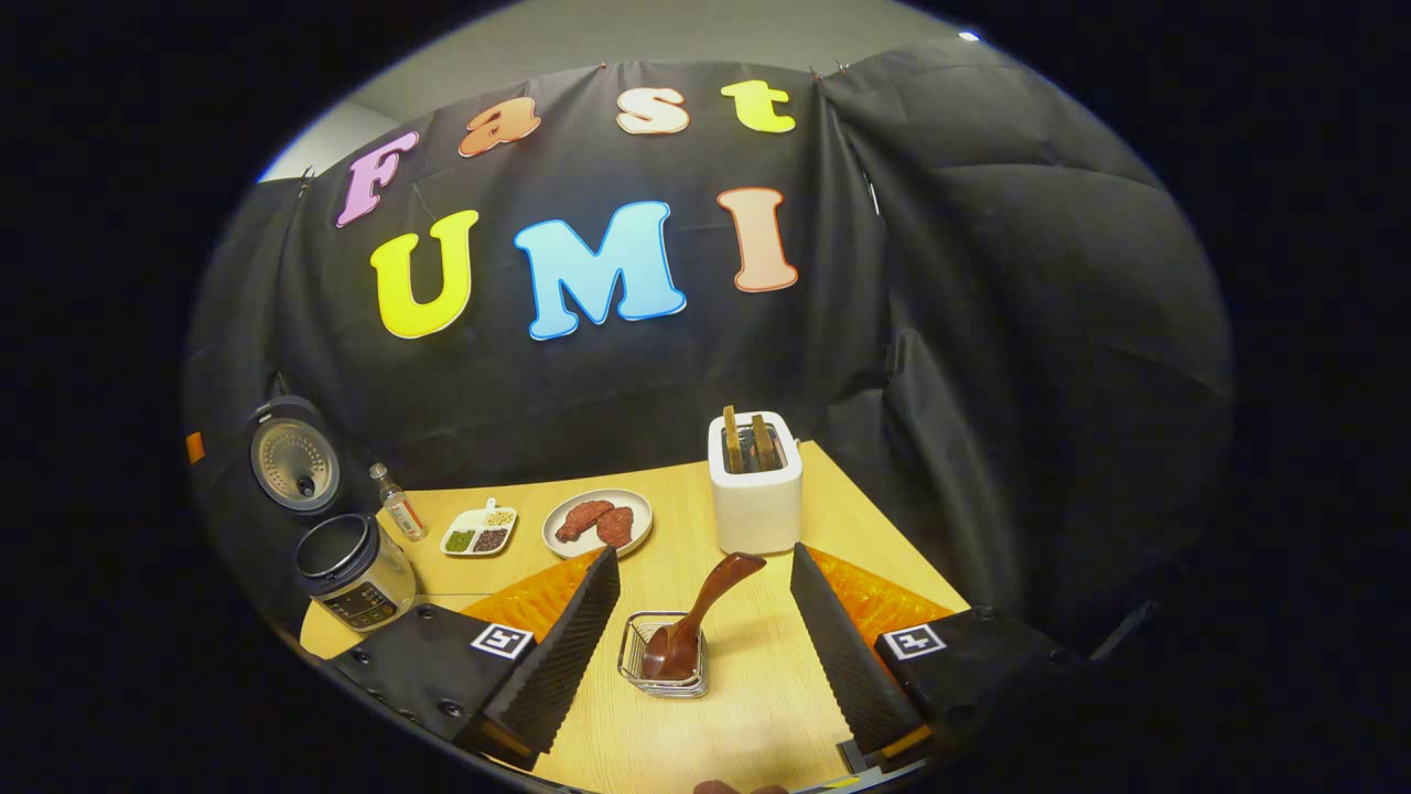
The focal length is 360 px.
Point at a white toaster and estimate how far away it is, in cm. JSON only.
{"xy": [756, 480], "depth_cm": 43.6}
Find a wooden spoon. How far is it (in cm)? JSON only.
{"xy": [695, 619], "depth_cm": 28.0}
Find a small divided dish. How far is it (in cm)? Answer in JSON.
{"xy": [481, 533], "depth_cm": 56.2}
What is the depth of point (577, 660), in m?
0.076
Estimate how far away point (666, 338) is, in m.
0.869
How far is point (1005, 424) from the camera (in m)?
0.585
